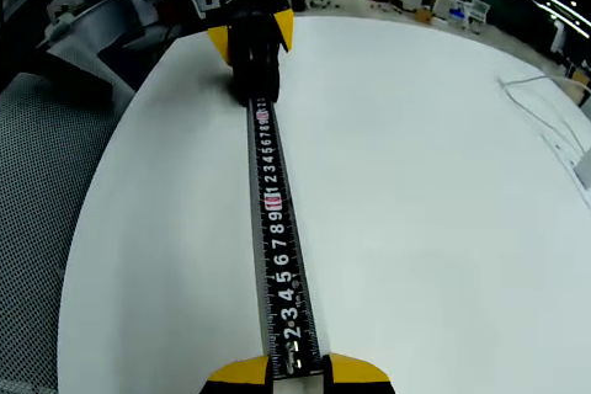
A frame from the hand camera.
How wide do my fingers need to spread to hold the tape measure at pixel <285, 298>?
The width across the tape measure at pixel <285, 298> works out to 0.026 metres.
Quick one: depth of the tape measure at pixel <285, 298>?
Measured from the camera, the tape measure at pixel <285, 298> is 0.129 metres away.
